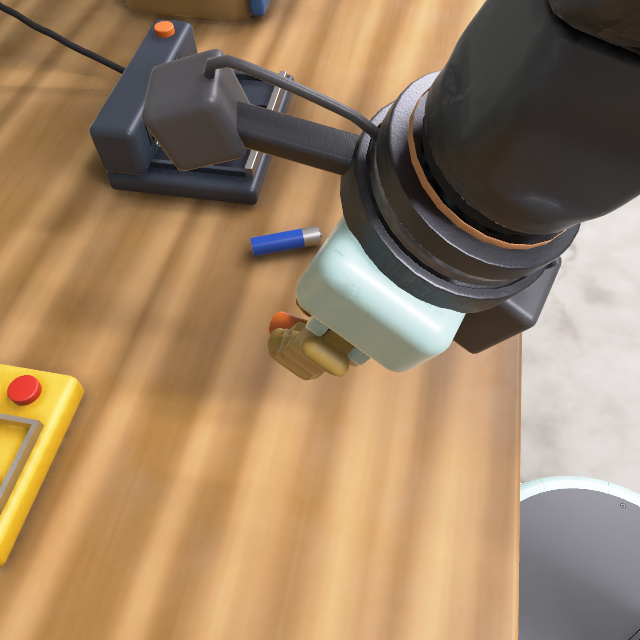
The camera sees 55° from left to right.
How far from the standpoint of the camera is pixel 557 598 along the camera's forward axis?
3.003 ft

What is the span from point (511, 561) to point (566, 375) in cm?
112.7

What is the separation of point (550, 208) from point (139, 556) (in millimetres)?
281

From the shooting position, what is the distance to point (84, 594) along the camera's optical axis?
31.7 cm

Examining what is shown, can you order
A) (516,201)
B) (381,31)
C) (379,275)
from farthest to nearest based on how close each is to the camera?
(381,31), (379,275), (516,201)

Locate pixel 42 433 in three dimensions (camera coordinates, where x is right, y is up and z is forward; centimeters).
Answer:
(-15.7, -6.4, 34.7)

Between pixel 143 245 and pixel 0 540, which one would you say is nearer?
pixel 0 540

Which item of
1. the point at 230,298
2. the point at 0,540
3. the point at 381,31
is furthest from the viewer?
the point at 381,31

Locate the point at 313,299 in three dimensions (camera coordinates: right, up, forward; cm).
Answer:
(-0.2, 0.6, 18.9)

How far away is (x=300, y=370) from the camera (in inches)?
11.00

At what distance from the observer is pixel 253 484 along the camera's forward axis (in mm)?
348

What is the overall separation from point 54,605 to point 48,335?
172 mm

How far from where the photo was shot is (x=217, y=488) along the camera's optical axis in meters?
0.347

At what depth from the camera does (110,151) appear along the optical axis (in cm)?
45.0

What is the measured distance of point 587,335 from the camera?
4.640ft

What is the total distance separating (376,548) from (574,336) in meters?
1.224

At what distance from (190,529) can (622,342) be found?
51.64 inches

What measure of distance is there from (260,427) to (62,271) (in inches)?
7.60

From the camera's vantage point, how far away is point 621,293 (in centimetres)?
148.0

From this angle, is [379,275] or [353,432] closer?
[379,275]

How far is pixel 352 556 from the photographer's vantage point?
32.4 centimetres

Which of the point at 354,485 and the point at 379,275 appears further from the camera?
the point at 354,485

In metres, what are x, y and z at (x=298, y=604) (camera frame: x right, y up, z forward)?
(-0.011, -0.144, 0.311)
